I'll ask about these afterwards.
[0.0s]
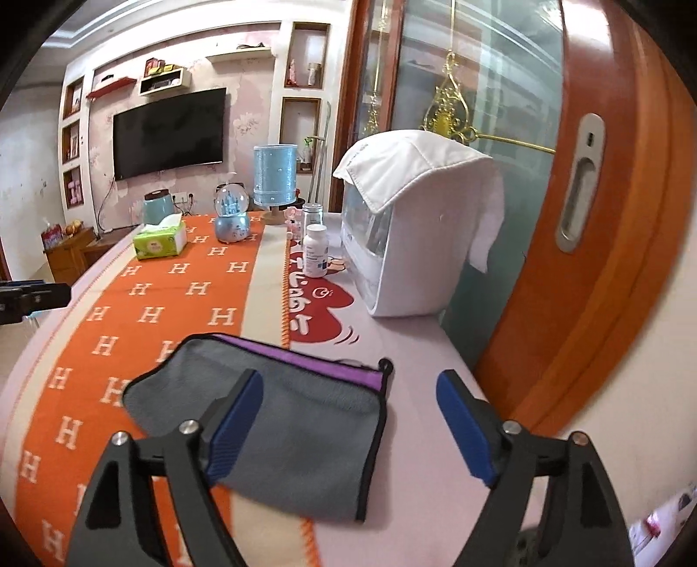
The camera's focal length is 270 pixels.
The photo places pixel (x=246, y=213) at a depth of 657 mm.
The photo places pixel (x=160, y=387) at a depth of 252 mm.
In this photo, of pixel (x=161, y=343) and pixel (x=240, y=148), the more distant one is pixel (x=240, y=148).
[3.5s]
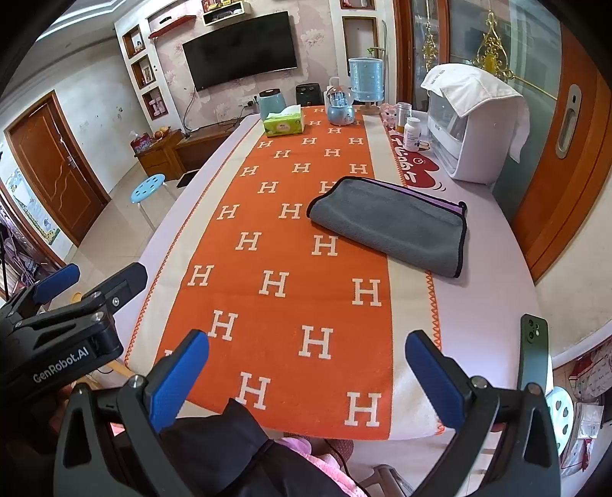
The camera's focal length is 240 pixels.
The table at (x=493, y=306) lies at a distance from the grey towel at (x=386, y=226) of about 245 mm.
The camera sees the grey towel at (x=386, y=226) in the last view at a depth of 406 mm.
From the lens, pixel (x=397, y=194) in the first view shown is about 292 mm away.
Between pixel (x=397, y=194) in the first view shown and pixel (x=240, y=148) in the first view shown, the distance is 2016 mm.
